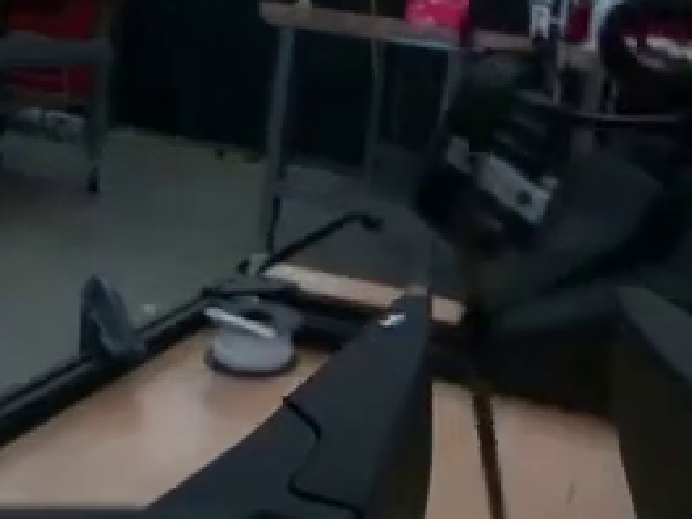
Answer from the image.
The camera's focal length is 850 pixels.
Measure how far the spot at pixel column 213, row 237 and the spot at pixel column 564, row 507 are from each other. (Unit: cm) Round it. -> That's roughly 301 cm.
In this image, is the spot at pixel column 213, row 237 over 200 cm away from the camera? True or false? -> True.
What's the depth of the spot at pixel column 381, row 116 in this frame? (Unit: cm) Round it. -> 367 cm.
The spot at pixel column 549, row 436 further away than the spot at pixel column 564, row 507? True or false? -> True.
